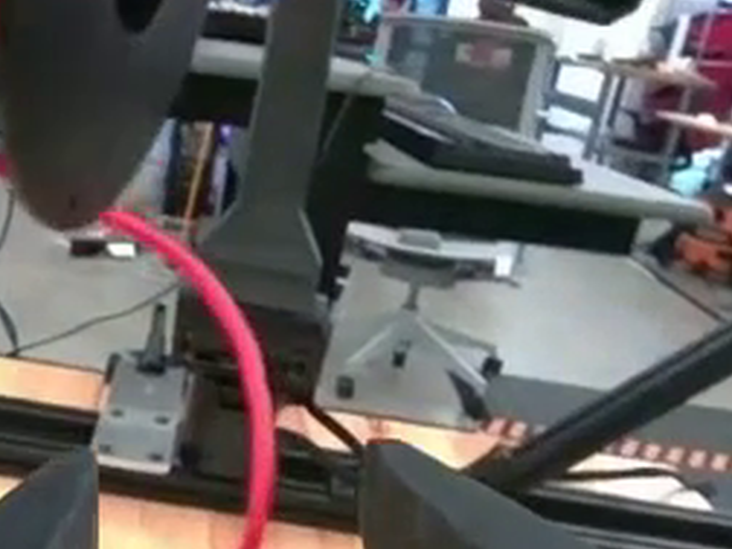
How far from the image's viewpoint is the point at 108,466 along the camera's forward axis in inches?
21.67

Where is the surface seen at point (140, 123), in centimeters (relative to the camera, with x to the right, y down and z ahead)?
(-2.6, -1.8, 10.8)

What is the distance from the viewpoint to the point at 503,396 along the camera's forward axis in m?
2.955

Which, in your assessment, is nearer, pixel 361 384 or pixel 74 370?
pixel 74 370

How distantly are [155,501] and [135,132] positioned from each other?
48.6 centimetres

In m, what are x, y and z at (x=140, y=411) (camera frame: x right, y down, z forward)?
(-0.146, 0.089, 0.596)

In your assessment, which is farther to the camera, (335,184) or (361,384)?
(361,384)

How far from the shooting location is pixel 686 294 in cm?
464.4

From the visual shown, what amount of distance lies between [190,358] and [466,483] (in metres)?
0.477

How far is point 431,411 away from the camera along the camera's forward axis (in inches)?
109.81

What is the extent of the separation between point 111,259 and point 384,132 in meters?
2.740

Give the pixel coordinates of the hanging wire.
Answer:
(262,440)

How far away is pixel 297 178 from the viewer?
54.9cm

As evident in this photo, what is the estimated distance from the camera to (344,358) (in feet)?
9.778

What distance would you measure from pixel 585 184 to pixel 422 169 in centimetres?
17.2

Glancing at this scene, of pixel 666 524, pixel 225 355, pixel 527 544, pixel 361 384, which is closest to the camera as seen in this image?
pixel 527 544

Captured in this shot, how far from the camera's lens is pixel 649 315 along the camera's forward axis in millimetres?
4247

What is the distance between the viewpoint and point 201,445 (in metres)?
0.567
